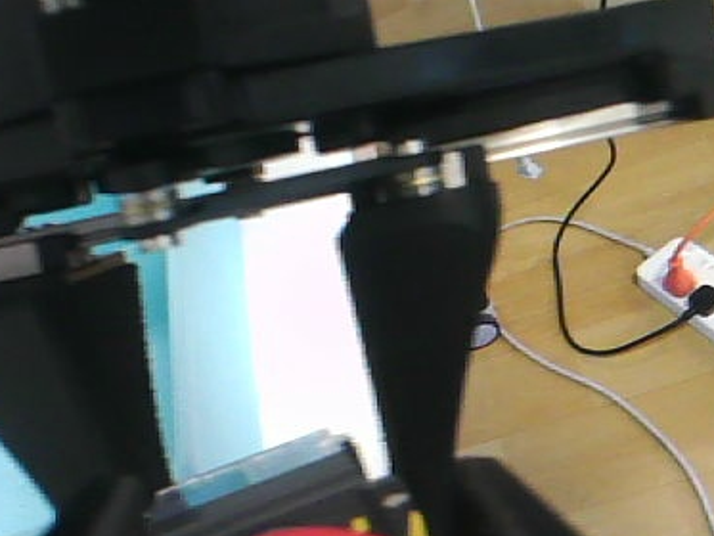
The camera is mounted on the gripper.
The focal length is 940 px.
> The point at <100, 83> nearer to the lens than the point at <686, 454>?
Yep.
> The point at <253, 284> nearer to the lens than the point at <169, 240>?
Nope.
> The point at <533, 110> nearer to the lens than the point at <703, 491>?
Yep.
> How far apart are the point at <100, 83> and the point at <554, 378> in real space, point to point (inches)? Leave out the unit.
46.1
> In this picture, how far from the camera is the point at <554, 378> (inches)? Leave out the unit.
48.7
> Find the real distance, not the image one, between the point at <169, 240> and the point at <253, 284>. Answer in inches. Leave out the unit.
12.9
